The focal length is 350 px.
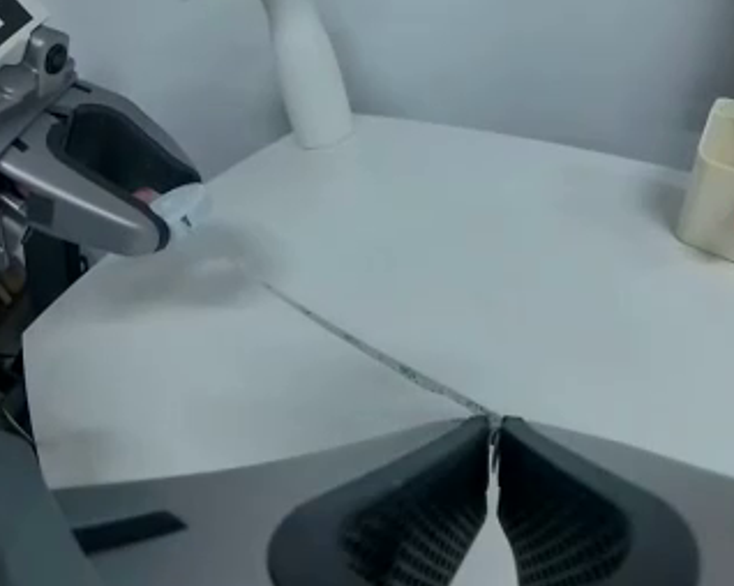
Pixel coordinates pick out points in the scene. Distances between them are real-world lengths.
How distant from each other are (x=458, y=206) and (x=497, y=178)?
0.207 feet

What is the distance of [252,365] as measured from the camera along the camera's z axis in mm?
273

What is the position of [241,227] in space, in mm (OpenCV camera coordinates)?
(-147, -72, 418)

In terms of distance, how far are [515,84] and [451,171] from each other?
393mm

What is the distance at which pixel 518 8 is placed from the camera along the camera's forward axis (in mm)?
466

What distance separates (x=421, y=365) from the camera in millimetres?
227

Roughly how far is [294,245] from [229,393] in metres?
0.15

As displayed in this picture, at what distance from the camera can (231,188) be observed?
505 millimetres

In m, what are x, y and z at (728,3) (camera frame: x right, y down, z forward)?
(0.607, -0.548, 0.269)

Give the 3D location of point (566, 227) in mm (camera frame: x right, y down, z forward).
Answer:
(170, -57, 264)

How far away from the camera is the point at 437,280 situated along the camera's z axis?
272 millimetres

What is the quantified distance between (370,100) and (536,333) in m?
0.67

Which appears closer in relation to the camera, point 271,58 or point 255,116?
point 271,58

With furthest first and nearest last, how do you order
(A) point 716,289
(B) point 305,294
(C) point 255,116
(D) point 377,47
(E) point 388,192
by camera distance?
(C) point 255,116, (D) point 377,47, (E) point 388,192, (B) point 305,294, (A) point 716,289

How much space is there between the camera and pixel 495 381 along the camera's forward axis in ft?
0.66

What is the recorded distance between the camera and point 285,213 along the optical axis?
40.9 cm

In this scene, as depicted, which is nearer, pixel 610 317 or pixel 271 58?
pixel 610 317

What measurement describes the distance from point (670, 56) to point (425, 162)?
572 millimetres

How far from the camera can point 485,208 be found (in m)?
0.31

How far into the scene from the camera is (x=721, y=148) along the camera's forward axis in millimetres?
162

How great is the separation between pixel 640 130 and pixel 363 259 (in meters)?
0.69

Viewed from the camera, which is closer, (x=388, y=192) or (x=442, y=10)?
(x=388, y=192)

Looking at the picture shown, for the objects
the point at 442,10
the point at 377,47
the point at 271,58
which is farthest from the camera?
the point at 271,58
